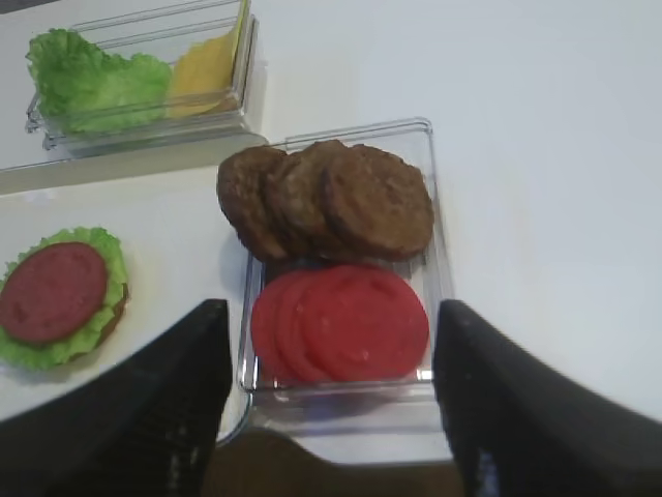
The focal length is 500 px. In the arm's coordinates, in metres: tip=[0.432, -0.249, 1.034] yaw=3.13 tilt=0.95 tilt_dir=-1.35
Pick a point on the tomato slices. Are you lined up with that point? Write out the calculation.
Tomato slices: at (342, 322)
Where the gripper would land if lowered vertically: (439, 452)
Error right in the image ≈ -0.049 m
Error up in the image ≈ 0.072 m
Image right, in the arm's axes = (cos(yaw), sin(yaw)) = (cos(3.13), sin(3.13)) = (-1.000, 0.012)
Image up, in the arm's axes = (-sin(yaw), cos(yaw)) = (-0.012, -1.000)
Move = error right * image right + error up * image up = -0.049 * (-1.000, 0.012) + 0.072 * (-0.012, -1.000) = (0.048, -0.073) m
Goal = tip + move = (0.432, -0.249) + (0.048, -0.073) = (0.480, -0.322) m
Length of the move = sqrt(0.048^2 + (-0.073)^2) = 0.087 m
Lined up (within 0.02 m)? 0.087 >= 0.02, so no
